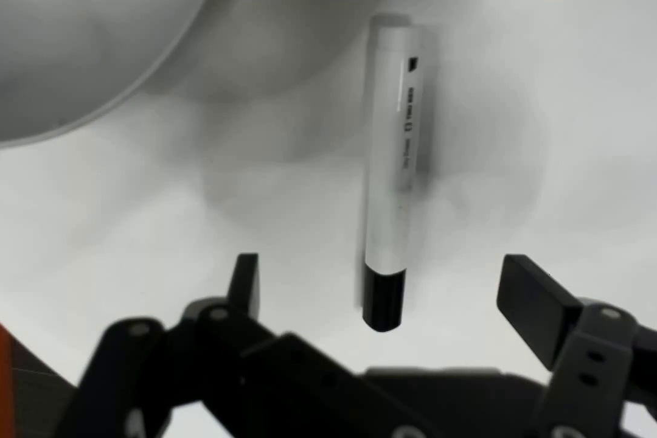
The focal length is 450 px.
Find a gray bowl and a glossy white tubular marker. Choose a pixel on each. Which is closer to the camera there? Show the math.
Gray bowl: at (21, 66), depth ≈ 16.3 cm
Glossy white tubular marker: at (395, 76), depth ≈ 18.4 cm
Comparison: 16.3 < 18.4
Answer: gray bowl
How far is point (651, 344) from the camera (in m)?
0.112
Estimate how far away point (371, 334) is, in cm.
24.9
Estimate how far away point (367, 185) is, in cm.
20.7
